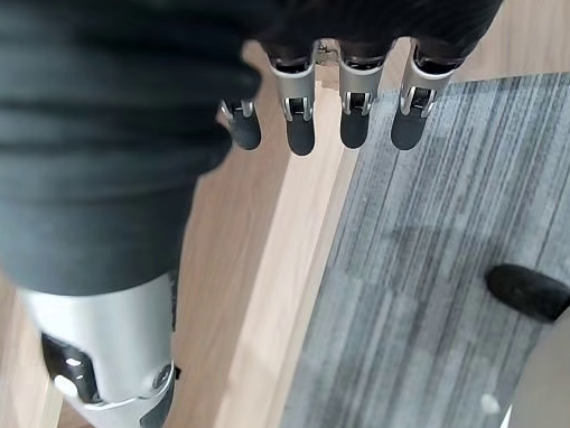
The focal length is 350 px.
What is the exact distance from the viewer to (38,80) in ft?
0.120

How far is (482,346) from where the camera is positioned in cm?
55.4

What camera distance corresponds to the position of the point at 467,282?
578mm

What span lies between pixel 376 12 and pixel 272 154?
671mm

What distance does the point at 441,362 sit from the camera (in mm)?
580

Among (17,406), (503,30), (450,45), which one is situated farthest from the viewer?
(503,30)

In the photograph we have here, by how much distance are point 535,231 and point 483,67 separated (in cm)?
25.8

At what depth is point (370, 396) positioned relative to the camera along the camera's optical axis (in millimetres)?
631

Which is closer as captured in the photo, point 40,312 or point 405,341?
point 40,312

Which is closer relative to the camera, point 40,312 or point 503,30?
point 40,312

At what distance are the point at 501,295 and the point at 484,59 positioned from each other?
34.8 cm

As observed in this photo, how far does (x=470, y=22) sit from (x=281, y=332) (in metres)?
0.652

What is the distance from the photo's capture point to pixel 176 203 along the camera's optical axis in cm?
5.3

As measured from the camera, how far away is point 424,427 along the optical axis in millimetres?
579

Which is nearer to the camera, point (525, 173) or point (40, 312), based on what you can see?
point (40, 312)

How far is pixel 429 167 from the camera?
2.084ft

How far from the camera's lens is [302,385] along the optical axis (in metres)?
0.699

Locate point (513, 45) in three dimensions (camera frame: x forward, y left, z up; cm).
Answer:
(45.2, -29.0, 21.3)

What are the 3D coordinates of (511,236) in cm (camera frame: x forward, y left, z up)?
(55.6, -35.6, -3.7)

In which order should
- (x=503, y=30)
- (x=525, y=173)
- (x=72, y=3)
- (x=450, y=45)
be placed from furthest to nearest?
(x=525, y=173) → (x=503, y=30) → (x=450, y=45) → (x=72, y=3)

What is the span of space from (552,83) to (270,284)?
1.904 feet

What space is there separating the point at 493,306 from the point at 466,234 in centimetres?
11.9

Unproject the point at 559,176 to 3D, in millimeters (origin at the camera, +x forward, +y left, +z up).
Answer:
(533, -414, 56)
